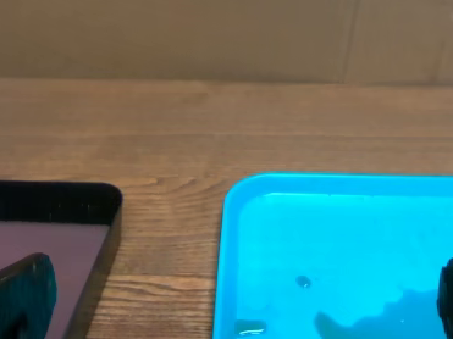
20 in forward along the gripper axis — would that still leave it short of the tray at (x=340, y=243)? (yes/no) No.
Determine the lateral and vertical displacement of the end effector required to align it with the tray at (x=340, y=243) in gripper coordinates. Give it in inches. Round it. Right by 3 in / down by 6 in.
